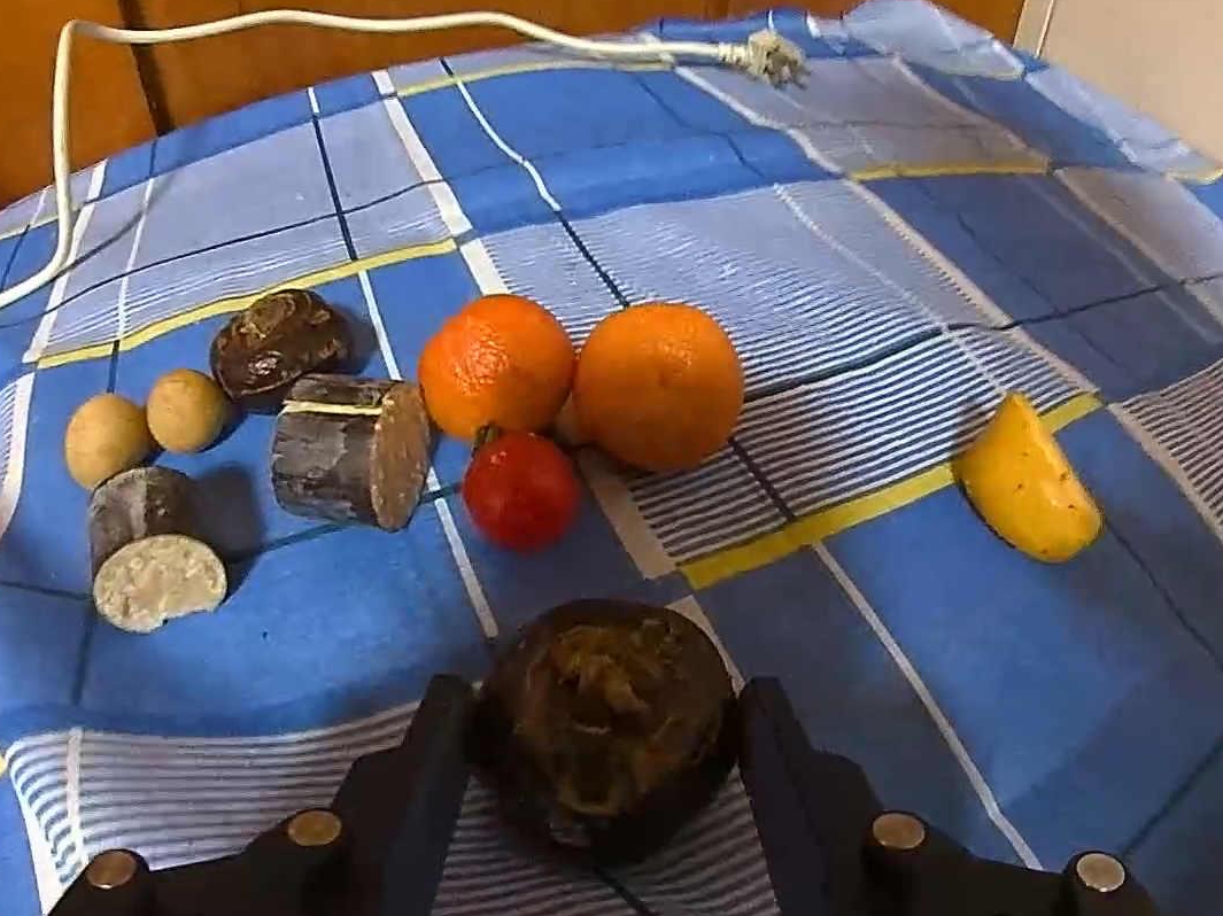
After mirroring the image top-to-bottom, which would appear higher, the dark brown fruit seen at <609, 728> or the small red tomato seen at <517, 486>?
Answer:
the dark brown fruit
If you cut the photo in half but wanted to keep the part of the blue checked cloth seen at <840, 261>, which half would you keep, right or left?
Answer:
right
